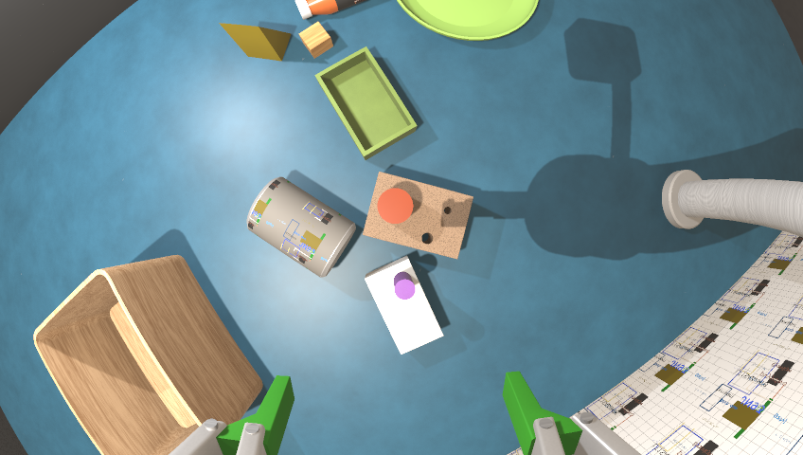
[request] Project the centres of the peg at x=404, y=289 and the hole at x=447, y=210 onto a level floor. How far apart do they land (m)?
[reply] 0.095
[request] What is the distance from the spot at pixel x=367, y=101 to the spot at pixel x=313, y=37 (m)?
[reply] 0.110
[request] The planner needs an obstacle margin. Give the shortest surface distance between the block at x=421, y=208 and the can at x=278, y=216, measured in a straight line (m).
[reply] 0.010
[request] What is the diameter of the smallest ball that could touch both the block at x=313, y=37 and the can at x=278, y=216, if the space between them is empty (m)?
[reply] 0.164
